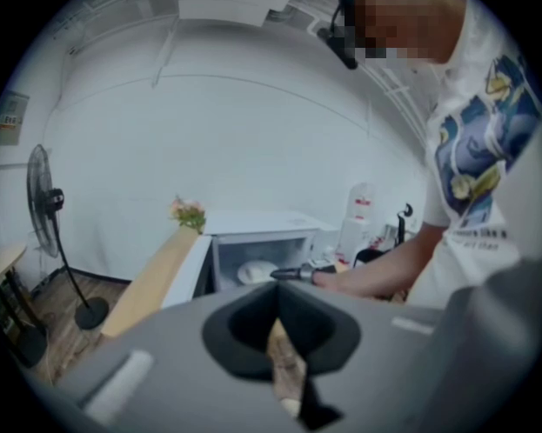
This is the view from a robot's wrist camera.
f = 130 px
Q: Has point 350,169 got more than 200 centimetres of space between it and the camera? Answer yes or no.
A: No
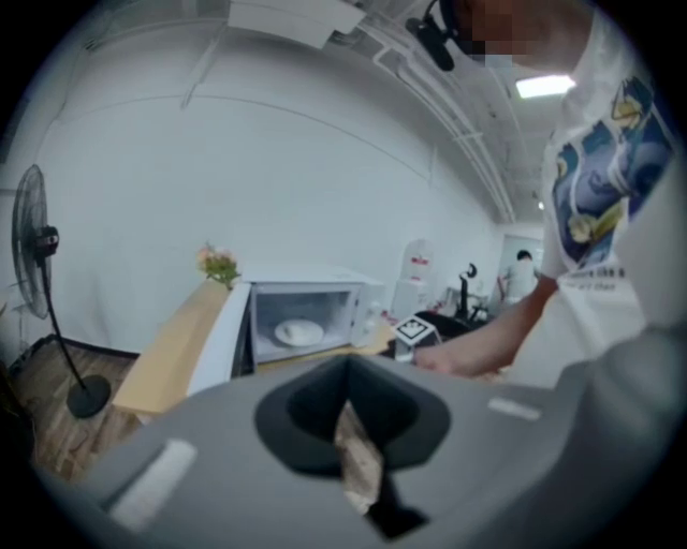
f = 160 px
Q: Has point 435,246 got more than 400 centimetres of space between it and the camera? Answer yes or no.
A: No
